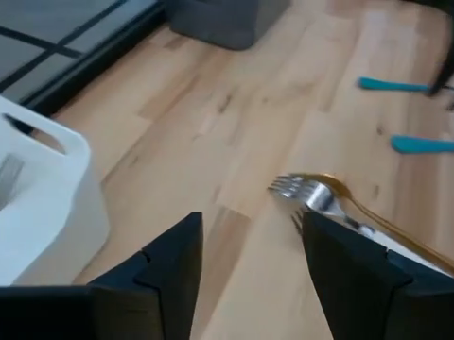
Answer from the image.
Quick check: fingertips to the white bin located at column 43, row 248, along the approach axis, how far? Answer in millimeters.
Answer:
39 millimeters
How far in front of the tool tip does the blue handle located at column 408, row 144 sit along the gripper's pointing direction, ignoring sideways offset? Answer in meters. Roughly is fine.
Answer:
0.19 meters
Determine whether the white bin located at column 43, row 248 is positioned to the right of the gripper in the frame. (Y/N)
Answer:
N
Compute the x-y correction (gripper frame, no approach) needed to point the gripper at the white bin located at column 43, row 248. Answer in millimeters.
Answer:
106 millimeters left; 37 millimeters down
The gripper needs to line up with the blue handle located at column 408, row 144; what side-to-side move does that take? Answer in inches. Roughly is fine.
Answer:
6 inches right
